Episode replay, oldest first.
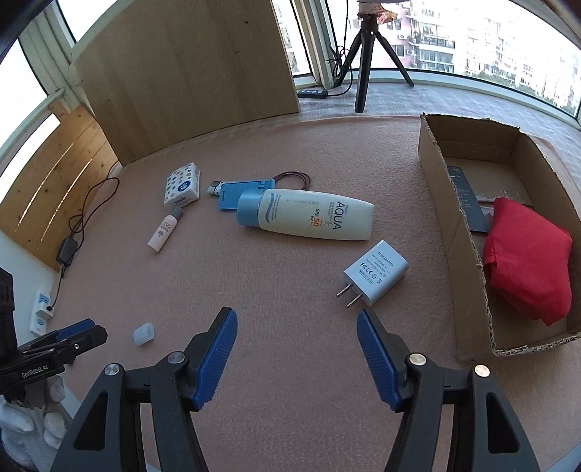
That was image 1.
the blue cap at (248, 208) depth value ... 25.0 cm
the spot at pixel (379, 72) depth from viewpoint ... 42.1 cm
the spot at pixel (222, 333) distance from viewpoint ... 9.1 cm
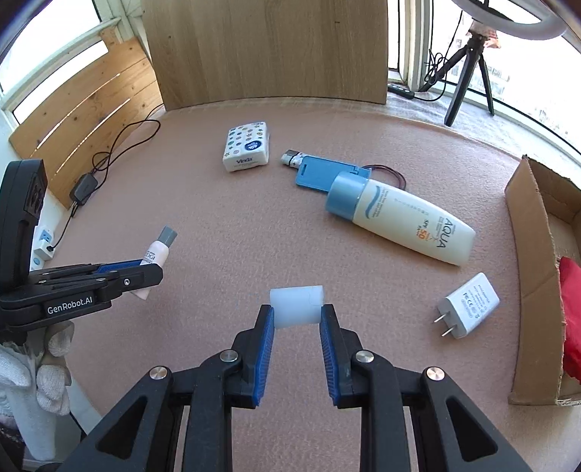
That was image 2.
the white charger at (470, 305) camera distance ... 13.4 cm
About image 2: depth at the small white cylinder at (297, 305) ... 11.7 cm
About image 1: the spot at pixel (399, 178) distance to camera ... 25.5 cm
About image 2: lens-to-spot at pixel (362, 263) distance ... 19.5 cm
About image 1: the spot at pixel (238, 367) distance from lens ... 18.5 cm
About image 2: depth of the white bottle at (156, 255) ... 18.7 cm
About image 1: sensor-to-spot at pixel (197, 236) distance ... 29.0 cm
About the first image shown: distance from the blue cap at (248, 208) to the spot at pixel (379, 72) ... 46.5 cm
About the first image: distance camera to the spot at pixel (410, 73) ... 40.0 cm
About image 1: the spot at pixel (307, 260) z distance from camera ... 22.9 cm
